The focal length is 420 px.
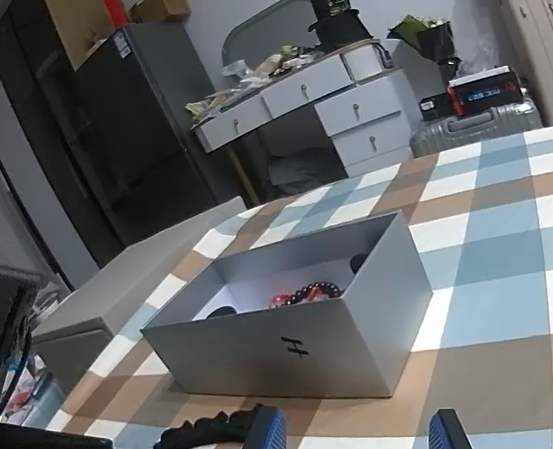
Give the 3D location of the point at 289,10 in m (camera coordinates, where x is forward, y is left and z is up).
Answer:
(1.989, -0.019, 1.106)

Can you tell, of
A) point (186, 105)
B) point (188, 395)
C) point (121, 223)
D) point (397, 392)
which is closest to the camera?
point (397, 392)

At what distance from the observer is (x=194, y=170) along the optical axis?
6.960ft

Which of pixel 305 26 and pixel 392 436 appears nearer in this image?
pixel 392 436

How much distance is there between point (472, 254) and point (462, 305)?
65 mm

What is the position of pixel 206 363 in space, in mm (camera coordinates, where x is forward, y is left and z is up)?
(269, 48, -90)

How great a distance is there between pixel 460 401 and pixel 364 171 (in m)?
1.683

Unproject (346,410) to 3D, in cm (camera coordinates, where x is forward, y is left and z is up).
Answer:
(20.7, -3.5, -9.8)

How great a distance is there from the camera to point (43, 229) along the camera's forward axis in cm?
298.2

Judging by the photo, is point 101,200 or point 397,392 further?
point 101,200

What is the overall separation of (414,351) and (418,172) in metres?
0.374

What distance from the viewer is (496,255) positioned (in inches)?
10.73

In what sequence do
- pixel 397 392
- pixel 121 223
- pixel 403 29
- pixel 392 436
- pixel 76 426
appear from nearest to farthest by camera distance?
pixel 392 436
pixel 397 392
pixel 76 426
pixel 403 29
pixel 121 223

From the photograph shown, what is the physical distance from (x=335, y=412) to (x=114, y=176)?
2.458 meters

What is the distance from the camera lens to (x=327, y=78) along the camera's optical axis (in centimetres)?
167.0

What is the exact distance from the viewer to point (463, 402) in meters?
0.170

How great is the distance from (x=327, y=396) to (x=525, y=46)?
156.6 cm

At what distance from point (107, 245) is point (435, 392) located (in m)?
2.873

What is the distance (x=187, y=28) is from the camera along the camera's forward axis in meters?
2.343

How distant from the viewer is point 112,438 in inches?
12.03

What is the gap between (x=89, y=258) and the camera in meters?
2.915

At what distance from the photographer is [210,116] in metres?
2.003

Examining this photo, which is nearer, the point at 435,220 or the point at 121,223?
the point at 435,220
